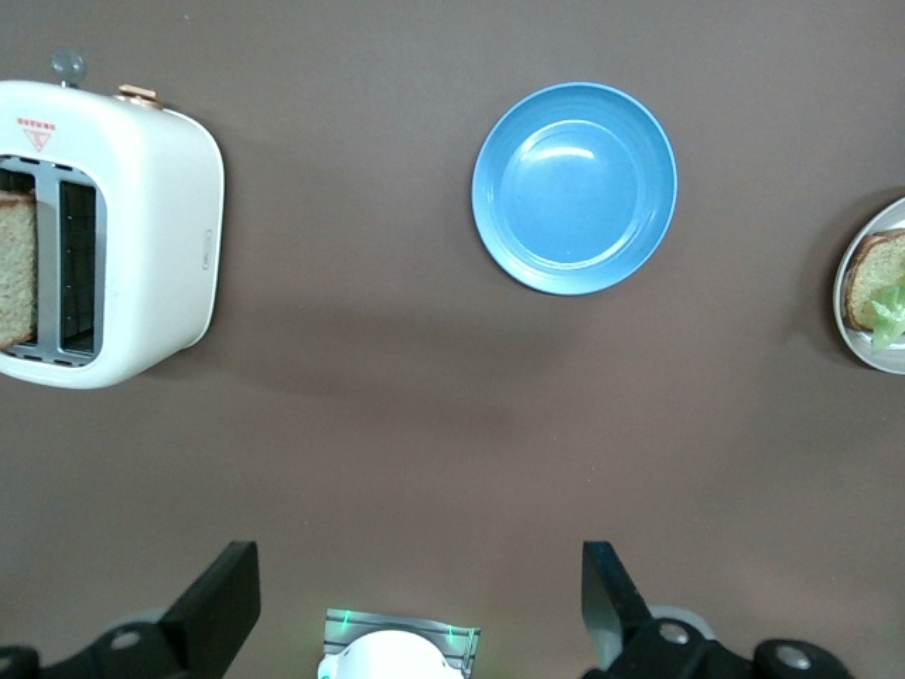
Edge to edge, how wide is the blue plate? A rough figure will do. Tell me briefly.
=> The real width of the blue plate is roughly 0.20m.
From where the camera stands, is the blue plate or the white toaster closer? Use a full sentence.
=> Of the blue plate and the white toaster, the shallower in depth is the white toaster.
